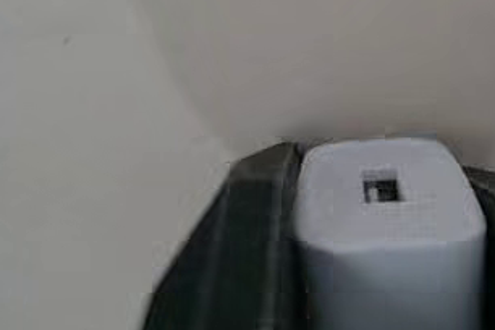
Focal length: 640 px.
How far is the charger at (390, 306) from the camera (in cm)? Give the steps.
True span ≈ 2.1 cm
Endpoints: (306, 306), (481, 306)
Span in the image = 481 - 306 = 175 px
Distance from the camera = focal length × true span / span in the image = 640 × 2.1 / 175 = 7.7 cm
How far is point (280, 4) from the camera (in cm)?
9.7
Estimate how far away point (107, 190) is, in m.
0.106
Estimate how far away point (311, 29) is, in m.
0.098
